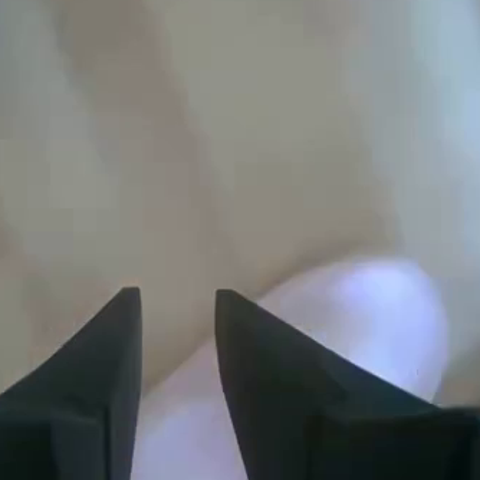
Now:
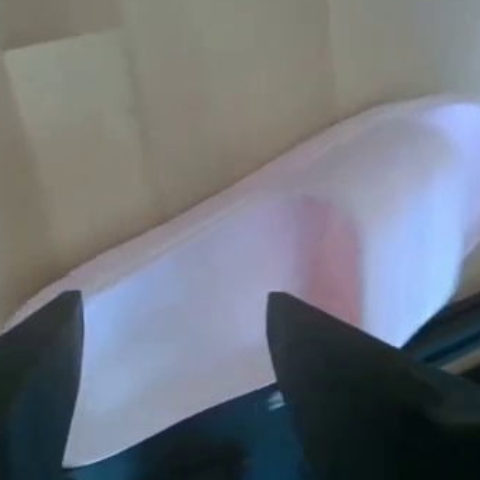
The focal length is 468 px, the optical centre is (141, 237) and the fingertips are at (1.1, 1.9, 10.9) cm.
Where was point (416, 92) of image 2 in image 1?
[330, 253]
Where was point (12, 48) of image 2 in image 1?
out of view
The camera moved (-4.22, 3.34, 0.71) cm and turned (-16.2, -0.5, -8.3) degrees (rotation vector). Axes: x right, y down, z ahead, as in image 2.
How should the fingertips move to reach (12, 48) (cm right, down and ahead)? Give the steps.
Match in image 1: out of view, so can't triangulate
Estimated depth ≈ 17.5 cm
Right of the camera = (x - centre x) × depth / focal length = (12 - 141) × 17.5 / 468 = -4.8 cm
Down from the camera = (y - centre y) × depth / focal length = (48 - 237) × 17.5 / 468 = -7.1 cm
Offset = (right, down, depth) - fingertips = (-4.8, -7.1, 17.5) - (1.1, 1.9, 10.9) = (-5.9, -9.0, 6.6) cm
Between the fingers? no
